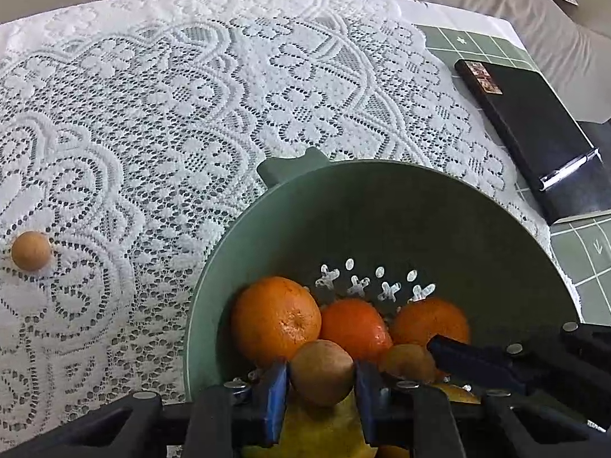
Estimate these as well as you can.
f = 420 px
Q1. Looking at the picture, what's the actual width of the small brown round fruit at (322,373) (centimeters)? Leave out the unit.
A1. 2.4

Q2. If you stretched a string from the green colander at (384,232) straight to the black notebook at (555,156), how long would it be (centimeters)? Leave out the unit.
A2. 24.9

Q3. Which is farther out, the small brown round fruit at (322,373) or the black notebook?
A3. black notebook

